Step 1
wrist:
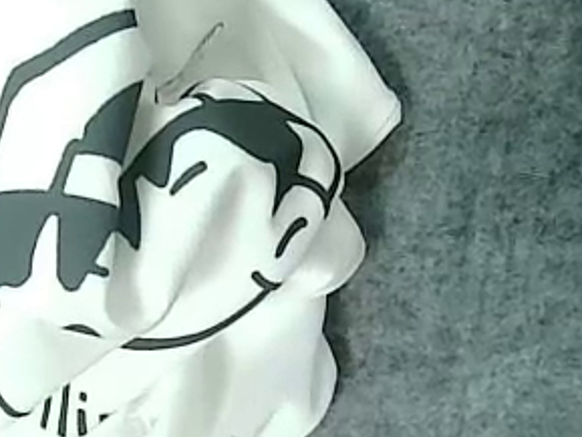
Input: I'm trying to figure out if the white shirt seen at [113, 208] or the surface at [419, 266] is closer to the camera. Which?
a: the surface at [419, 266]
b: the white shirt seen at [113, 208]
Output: b: the white shirt seen at [113, 208]
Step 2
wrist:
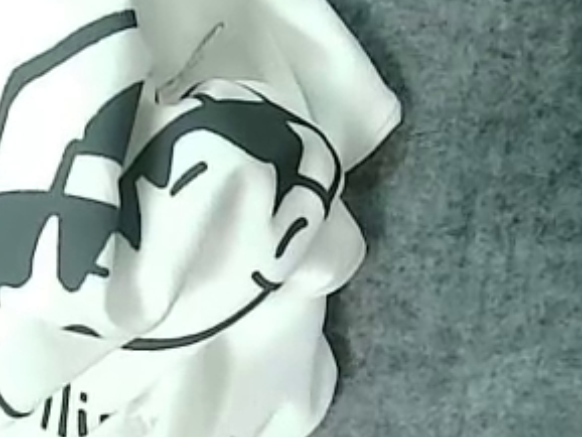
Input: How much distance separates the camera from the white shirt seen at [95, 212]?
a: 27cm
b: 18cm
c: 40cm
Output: b: 18cm
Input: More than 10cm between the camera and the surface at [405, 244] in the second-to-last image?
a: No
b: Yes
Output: b: Yes
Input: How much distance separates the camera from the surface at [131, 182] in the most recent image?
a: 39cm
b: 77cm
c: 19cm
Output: c: 19cm
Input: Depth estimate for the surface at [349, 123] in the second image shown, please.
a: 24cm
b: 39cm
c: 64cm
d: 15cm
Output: a: 24cm
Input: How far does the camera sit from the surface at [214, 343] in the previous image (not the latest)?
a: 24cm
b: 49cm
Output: a: 24cm
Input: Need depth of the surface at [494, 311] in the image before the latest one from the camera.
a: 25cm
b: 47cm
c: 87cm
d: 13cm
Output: a: 25cm
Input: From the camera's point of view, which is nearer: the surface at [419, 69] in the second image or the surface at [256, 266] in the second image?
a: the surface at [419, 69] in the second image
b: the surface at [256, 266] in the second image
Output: b: the surface at [256, 266] in the second image
